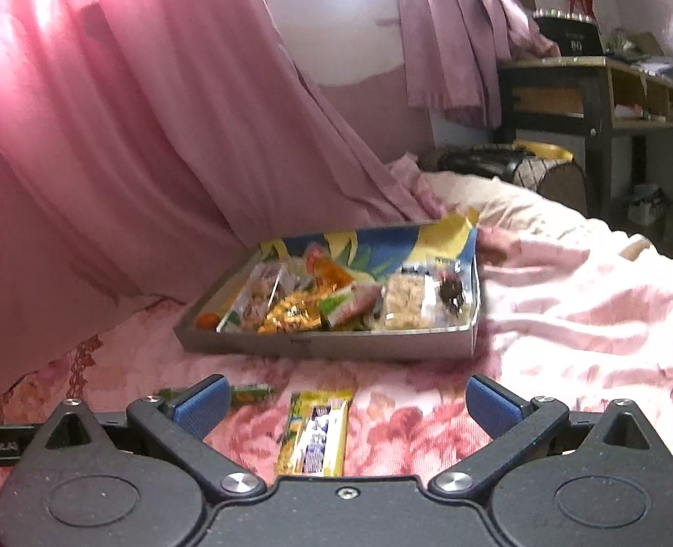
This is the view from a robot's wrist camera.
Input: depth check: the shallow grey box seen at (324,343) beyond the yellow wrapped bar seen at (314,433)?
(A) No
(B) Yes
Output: B
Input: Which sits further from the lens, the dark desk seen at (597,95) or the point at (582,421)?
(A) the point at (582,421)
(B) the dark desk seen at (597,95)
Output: B
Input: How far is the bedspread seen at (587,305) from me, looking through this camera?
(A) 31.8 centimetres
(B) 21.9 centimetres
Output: A
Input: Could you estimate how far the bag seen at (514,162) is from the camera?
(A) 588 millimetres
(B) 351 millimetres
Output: A
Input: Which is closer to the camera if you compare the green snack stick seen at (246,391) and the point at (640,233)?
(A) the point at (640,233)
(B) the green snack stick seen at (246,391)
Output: B
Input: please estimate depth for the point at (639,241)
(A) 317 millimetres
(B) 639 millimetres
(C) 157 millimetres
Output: A
